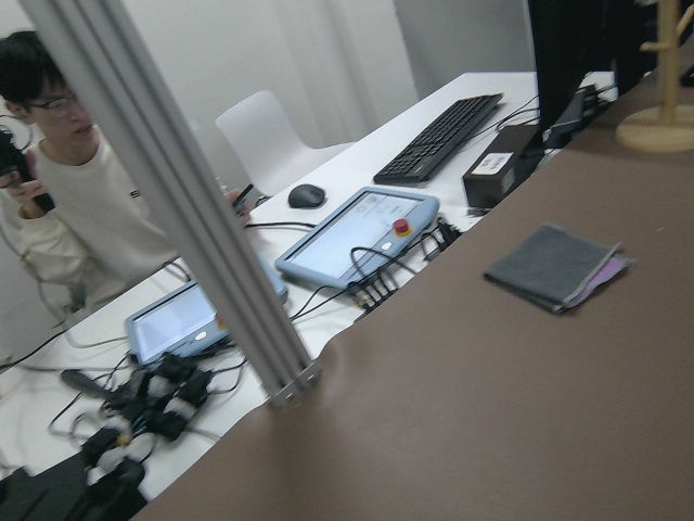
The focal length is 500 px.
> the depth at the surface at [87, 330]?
42.3 inches.
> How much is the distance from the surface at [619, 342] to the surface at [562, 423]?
4.6 inches.
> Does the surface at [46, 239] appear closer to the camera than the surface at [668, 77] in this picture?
No.
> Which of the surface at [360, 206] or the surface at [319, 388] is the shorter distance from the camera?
The surface at [319, 388].
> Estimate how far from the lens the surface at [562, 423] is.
18.2 inches.
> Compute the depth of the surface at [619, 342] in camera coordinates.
20.3 inches.
